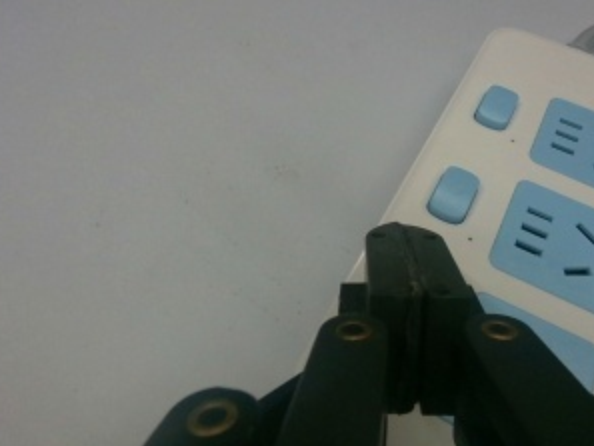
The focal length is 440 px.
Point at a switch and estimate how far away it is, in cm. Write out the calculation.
Location: (453, 195)
Edge pixels: (435, 186), (472, 204)
Span in pixels = √((472 − 435)² + (204 − 186)²) = 41 px
Physical span ≈ 1.2 cm
Depth = focal length × physical span ÷ span in pixels = 440 × 1.2 ÷ 41 = 12.9 cm
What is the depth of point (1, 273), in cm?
13.6
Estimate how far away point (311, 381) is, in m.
0.06
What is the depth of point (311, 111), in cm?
18.1
